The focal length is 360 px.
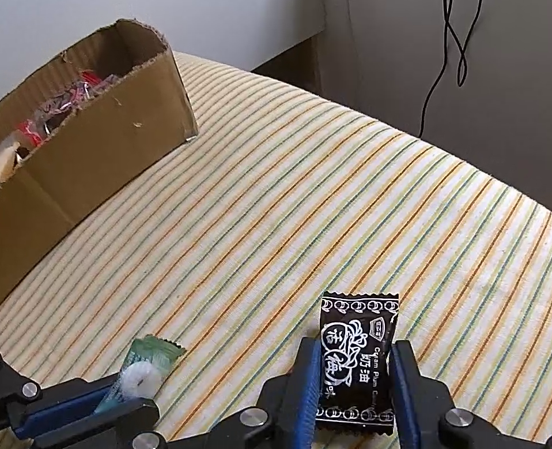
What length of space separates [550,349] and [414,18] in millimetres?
478

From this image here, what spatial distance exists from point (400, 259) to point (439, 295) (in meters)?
0.023

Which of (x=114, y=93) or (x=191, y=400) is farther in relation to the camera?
(x=114, y=93)

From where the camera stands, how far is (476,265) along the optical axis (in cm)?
13.4

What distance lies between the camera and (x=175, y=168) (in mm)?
209

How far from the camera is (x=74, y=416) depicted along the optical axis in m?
0.104

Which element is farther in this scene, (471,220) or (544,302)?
(471,220)

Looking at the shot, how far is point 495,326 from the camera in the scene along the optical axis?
117 millimetres

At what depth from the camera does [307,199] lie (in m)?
0.172

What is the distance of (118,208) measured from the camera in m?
0.201

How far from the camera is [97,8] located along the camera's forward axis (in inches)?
12.03

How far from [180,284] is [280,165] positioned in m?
0.080

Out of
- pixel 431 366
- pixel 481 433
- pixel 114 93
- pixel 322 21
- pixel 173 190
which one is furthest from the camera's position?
pixel 322 21

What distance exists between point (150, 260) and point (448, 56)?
1.528 ft

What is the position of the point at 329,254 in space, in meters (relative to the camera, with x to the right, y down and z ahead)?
(0.023, 0.013, 0.153)

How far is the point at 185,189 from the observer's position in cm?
19.6

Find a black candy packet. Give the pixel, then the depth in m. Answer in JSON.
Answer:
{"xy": [356, 323], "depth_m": 0.116}

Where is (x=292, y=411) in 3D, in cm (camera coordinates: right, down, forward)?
(0.2, 4.5, 7.9)
